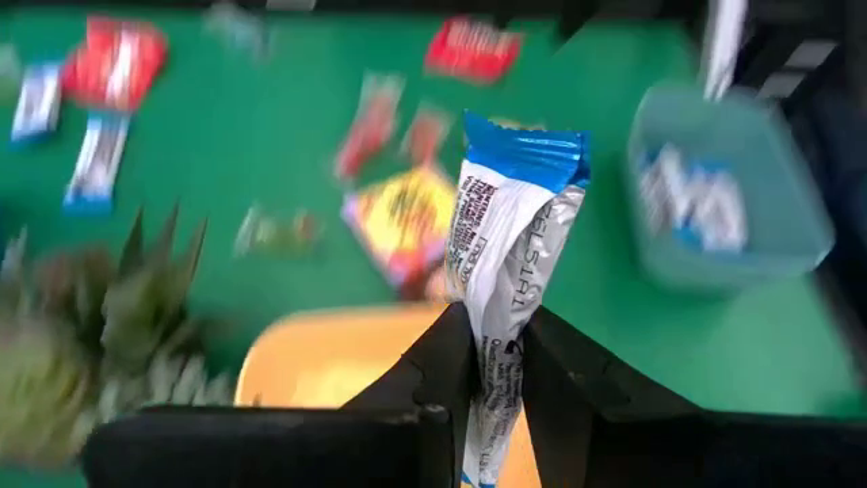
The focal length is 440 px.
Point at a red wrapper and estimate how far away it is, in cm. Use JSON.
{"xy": [113, 67], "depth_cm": 38.7}
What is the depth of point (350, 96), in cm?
40.0
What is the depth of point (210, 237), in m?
0.32
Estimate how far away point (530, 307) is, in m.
0.09
